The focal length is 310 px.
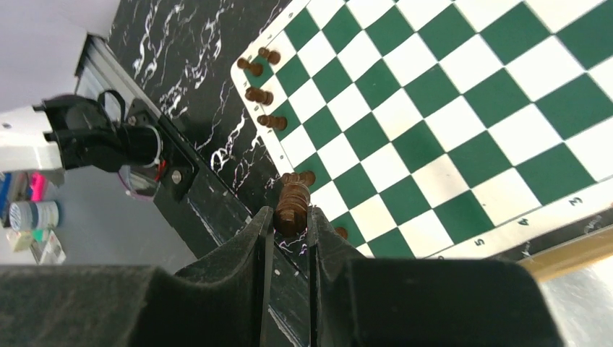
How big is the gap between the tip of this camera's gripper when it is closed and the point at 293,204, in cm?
0.5

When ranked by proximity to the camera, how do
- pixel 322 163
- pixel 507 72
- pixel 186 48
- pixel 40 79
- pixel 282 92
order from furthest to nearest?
pixel 40 79 > pixel 186 48 > pixel 282 92 > pixel 322 163 > pixel 507 72

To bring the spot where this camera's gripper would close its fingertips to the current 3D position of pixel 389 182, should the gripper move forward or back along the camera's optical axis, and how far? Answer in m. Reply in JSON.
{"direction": "forward", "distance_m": 0.156}

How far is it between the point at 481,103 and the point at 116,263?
2.094 ft

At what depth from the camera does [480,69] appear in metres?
0.263

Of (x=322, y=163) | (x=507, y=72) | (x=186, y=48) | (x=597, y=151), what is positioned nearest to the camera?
(x=597, y=151)

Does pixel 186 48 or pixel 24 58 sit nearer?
pixel 186 48

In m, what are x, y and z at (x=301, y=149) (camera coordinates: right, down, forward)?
(-0.006, -0.031, 0.357)

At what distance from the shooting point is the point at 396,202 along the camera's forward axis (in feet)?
0.991

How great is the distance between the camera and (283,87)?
36.9cm

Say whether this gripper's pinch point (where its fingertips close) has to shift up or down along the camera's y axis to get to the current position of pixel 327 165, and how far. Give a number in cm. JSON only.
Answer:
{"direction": "up", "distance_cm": 2.9}

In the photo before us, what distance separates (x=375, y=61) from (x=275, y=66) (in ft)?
0.411

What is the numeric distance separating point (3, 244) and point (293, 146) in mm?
1151

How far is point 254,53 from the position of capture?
0.391 m

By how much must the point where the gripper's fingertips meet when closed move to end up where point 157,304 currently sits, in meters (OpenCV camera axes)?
(-0.009, -0.003, -0.114)

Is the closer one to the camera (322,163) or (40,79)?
(322,163)

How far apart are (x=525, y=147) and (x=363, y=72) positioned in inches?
6.25

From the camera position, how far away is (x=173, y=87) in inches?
18.89

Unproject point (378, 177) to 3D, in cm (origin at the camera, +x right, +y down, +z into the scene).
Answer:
(7.1, 0.1, 31.1)

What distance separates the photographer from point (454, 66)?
273 mm

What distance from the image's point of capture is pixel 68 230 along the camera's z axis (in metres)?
0.687

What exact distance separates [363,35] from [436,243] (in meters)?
0.214

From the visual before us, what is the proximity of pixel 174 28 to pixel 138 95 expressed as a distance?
135 mm

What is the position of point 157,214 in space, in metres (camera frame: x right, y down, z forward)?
(-0.243, 0.061, 0.508)

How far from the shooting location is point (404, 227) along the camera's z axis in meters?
0.298

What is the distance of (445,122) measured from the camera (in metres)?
0.277

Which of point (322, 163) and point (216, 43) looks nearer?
point (322, 163)
